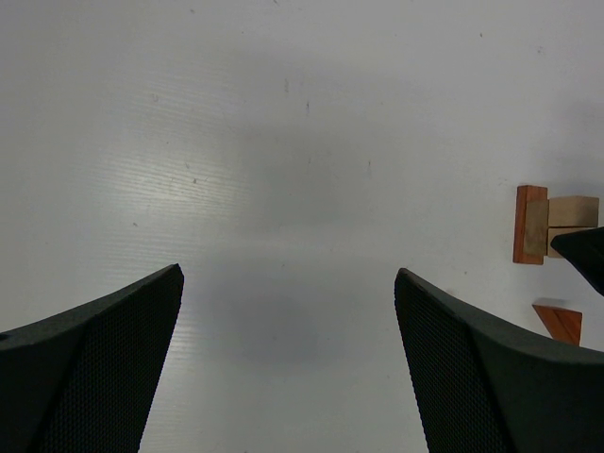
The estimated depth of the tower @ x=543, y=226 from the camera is 15.4in.
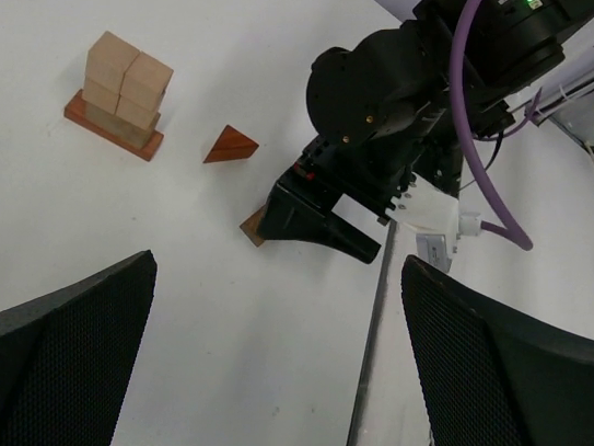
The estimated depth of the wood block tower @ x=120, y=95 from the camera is 14.1in.
